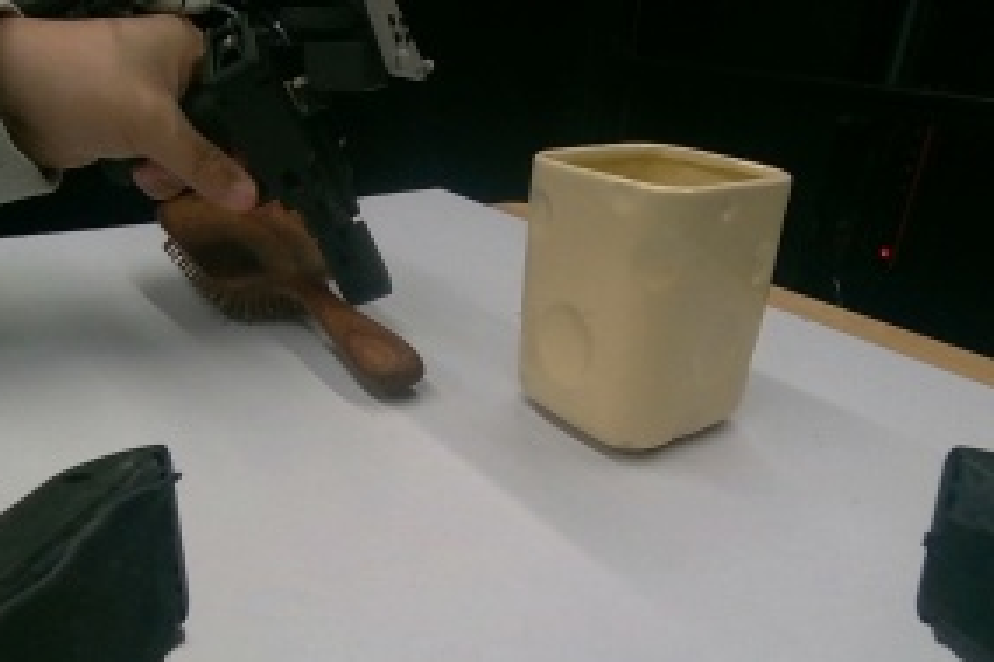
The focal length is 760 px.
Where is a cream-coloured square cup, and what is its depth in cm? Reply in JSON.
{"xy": [652, 215], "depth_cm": 26.2}
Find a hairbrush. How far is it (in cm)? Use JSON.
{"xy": [246, 253], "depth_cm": 42.5}
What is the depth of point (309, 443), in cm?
31.6
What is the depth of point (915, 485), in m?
0.306
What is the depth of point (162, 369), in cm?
36.9
